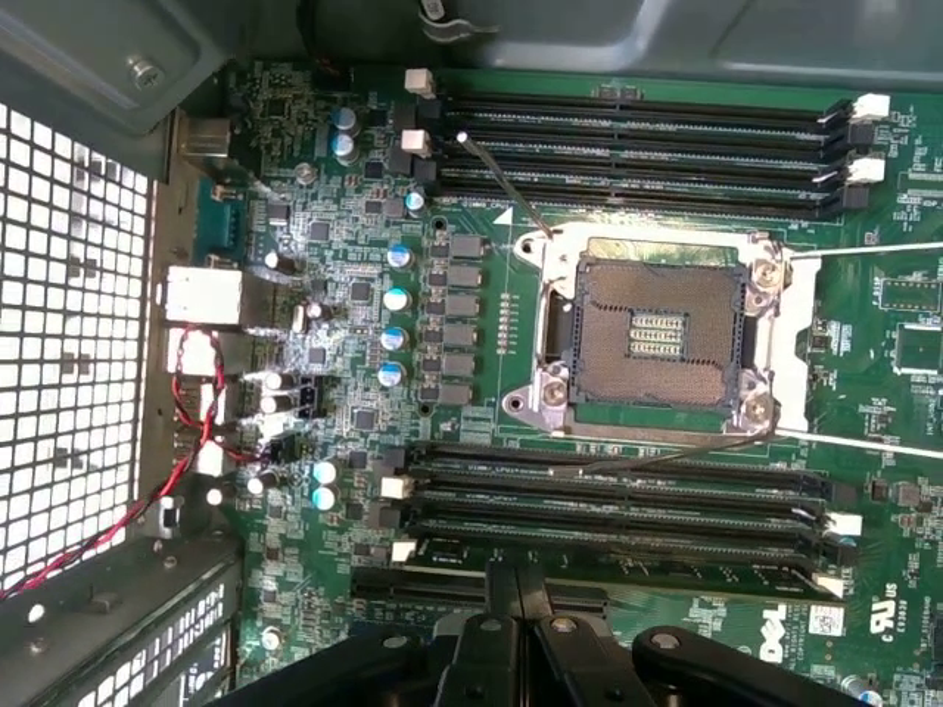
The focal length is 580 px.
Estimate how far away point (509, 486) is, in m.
0.207
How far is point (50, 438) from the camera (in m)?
0.143
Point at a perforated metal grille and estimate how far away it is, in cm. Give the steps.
Location: (74, 206)
Endpoints: (75, 143), (75, 542)
Apparent size = 542 - 143 = 399 px
True size ~ 10.5 cm
Depth = focal length * true size / apparent size = 580 * 10.5 / 399 = 15.3 cm
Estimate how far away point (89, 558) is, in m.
0.161
